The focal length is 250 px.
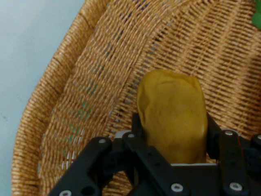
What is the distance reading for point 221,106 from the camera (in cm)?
23.8

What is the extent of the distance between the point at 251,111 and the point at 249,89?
0.84 inches

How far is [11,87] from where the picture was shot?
27.0 centimetres

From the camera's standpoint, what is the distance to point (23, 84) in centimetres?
27.2

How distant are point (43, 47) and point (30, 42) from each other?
0.016 meters

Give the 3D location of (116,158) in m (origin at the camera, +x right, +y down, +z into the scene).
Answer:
(-0.008, 0.035, 0.142)

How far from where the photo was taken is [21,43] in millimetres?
278

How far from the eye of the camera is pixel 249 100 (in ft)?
0.779

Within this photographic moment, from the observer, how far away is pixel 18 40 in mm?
279

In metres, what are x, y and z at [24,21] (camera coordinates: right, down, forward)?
(-0.120, -0.086, 0.282)

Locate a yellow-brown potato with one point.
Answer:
[173, 114]

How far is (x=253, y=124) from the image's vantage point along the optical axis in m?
0.231

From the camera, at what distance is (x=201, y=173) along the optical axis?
0.114m

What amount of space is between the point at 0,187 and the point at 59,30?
6.97 inches

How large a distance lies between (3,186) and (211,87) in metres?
0.229
